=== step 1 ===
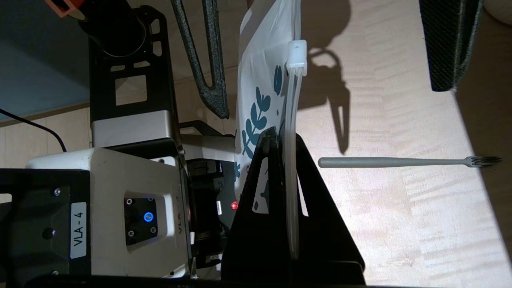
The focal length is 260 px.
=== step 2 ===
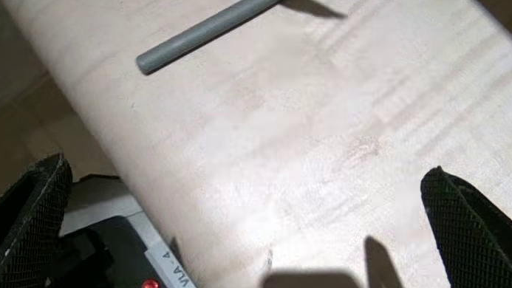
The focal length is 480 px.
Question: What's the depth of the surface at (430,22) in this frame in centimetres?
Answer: 27.0 cm, roughly.

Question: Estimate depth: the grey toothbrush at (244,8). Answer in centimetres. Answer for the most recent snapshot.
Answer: Close to 27.1 cm.

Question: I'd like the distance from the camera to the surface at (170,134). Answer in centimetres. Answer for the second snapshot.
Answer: Maybe 26.2 cm.

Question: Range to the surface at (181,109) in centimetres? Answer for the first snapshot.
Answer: 113.4 cm.

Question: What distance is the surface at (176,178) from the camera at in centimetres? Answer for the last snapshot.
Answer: Roughly 25.7 cm.

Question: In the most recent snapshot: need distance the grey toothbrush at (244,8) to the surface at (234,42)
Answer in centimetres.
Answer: It's about 1.9 cm.

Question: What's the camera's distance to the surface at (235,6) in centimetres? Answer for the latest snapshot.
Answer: Maybe 27.2 cm.

